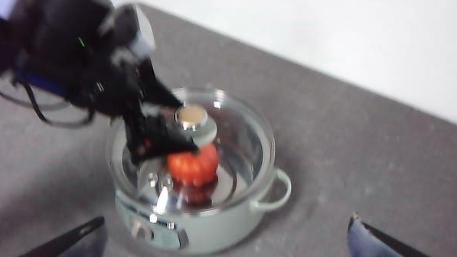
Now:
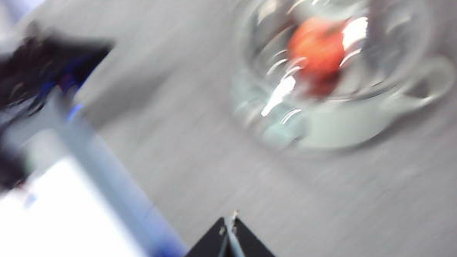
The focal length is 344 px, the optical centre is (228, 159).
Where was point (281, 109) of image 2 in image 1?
[160, 225]
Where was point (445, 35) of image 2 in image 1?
[287, 147]
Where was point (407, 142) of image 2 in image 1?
[274, 237]
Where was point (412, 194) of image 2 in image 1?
out of view
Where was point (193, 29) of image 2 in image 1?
[71, 150]
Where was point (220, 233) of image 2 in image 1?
on the gripper
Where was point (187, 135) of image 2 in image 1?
out of view
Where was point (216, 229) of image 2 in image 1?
on the gripper
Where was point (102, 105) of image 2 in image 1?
out of view
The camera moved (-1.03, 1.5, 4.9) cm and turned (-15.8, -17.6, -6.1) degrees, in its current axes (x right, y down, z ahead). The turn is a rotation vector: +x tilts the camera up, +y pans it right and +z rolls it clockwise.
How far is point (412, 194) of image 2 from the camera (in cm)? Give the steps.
In image 1: out of view, so can't triangulate
Estimated depth ≈ 46.2 cm
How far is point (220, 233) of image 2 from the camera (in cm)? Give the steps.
In image 1: it moves with the camera, so can't triangulate
Estimated depth ≈ 11.2 cm
